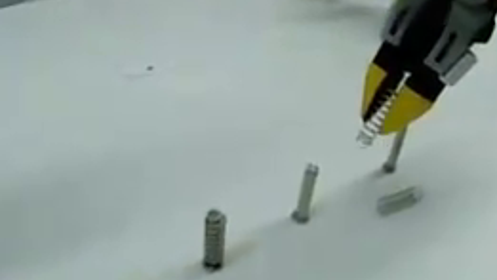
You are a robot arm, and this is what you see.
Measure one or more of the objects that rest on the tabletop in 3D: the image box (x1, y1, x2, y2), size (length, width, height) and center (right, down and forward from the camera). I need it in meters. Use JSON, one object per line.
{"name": "metal cylinder", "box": [204, 210, 227, 270], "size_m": [0.014, 0.006, 0.056], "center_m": [-0.025, 0.080, 0.297]}

